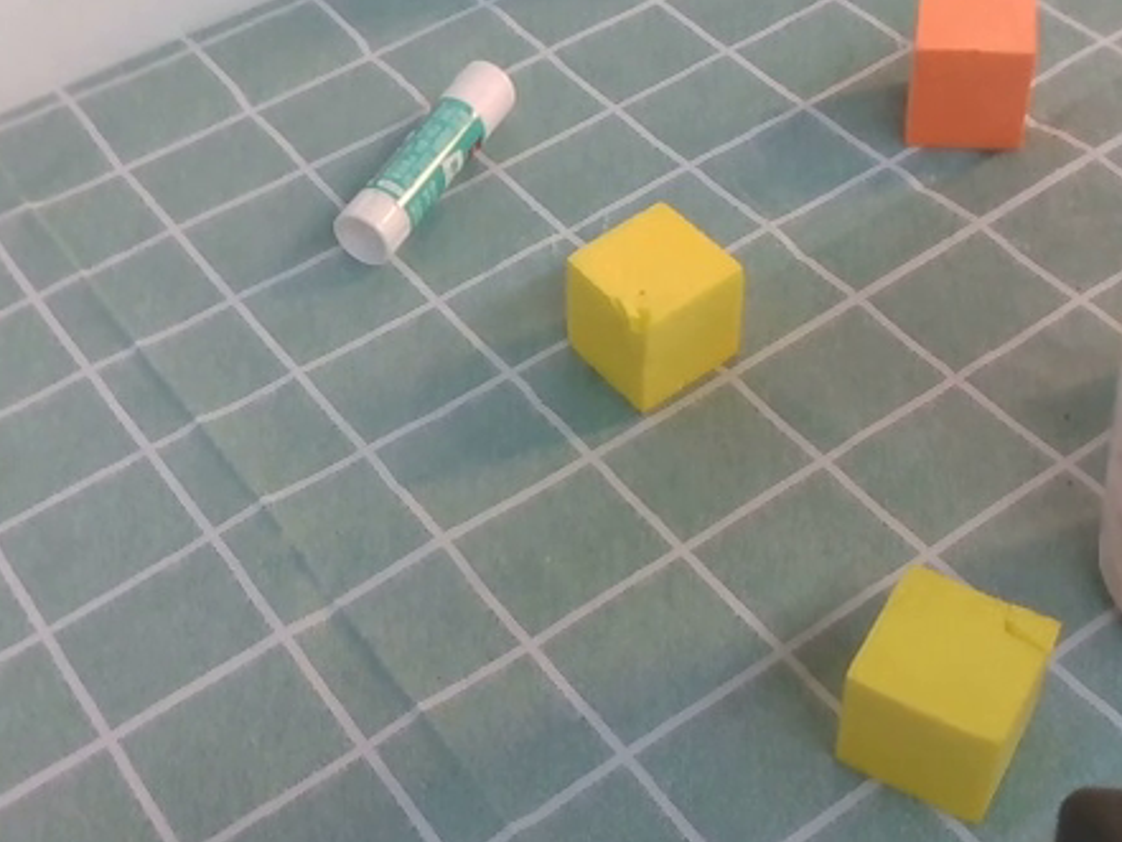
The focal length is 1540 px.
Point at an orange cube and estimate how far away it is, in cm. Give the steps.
Location: (975, 29)
Endpoints: (914, 60), (1033, 72)
Span in pixels = √((1033 − 914)² + (72 − 60)²) = 120 px
True span ≈ 3.5 cm
Depth = focal length × true span ÷ span in pixels = 1540 × 3.5 ÷ 120 = 44.9 cm
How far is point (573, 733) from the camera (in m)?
0.368
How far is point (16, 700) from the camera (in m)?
0.388
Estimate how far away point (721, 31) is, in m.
0.546
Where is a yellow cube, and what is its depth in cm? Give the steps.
Location: (655, 291)
Endpoints: (579, 352), (732, 256)
Span in pixels = √((732 − 579)² + (352 − 256)²) = 181 px
True span ≈ 5.1 cm
Depth = focal length × true span ÷ span in pixels = 1540 × 5.1 ÷ 181 = 43.4 cm
